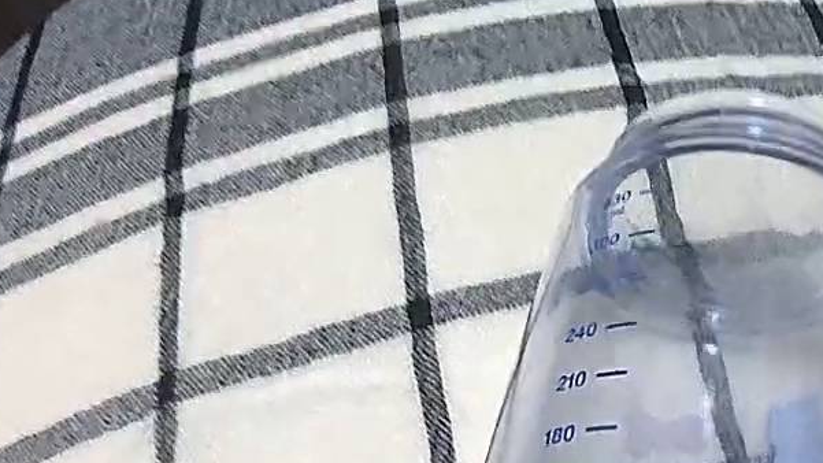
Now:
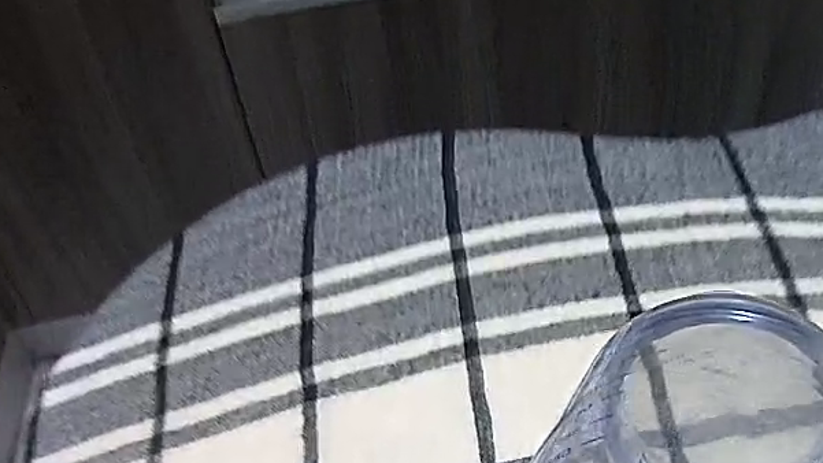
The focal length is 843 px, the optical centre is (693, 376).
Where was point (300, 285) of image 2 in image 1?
[177, 66]
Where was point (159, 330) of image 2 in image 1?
out of view
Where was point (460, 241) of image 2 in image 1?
[392, 0]
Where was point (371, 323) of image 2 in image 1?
[265, 108]
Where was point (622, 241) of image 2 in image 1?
out of view
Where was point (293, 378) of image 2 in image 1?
[156, 187]
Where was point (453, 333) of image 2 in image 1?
[376, 115]
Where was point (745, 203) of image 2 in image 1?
out of view
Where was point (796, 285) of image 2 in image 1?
out of view
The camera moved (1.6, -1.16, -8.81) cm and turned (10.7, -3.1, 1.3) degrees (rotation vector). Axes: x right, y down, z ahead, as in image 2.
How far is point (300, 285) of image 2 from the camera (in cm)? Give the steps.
Same point in image 1: (177, 66)
Lens distortion: too large to triangulate
Depth by eye: about 31.1 cm
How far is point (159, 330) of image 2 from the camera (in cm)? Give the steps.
Same point in image 1: out of view, so can't triangulate
Depth by eye: about 29.2 cm
